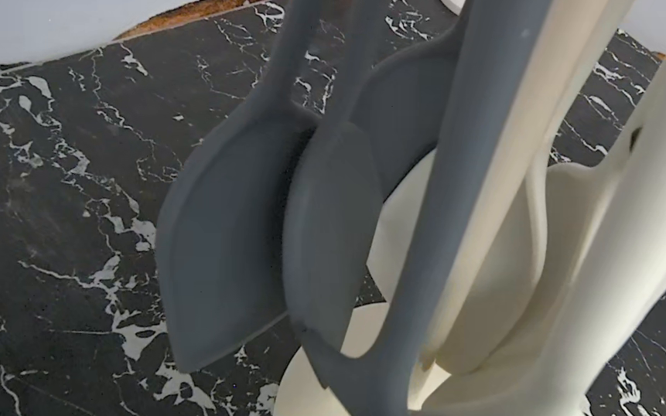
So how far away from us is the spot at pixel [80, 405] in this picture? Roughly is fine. The camera is 322 millimetres from the spot at pixel [80, 405].
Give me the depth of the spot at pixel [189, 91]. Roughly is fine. 466 millimetres from the camera.
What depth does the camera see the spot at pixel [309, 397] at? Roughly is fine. Estimated at 320 millimetres.
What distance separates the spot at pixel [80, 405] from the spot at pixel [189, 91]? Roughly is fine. Somewhere around 236 millimetres.
